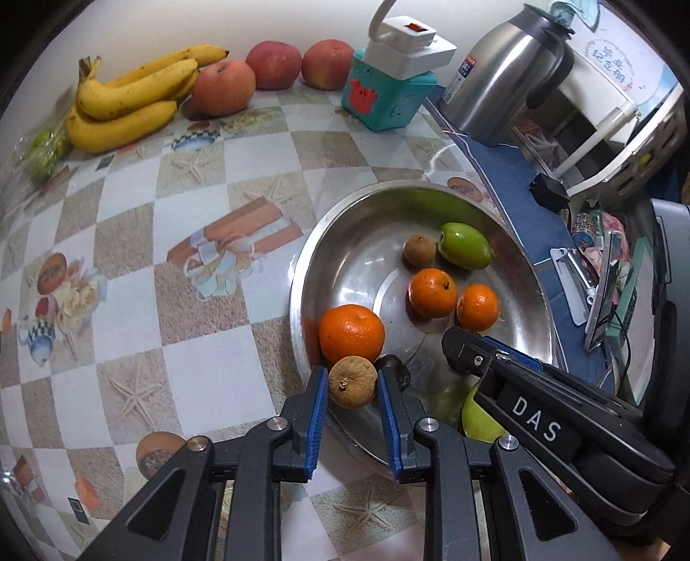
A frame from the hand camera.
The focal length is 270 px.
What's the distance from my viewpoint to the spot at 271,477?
5.4 cm
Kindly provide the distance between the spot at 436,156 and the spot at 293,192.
18.9 cm
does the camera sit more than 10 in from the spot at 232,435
No
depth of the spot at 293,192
20.5 cm
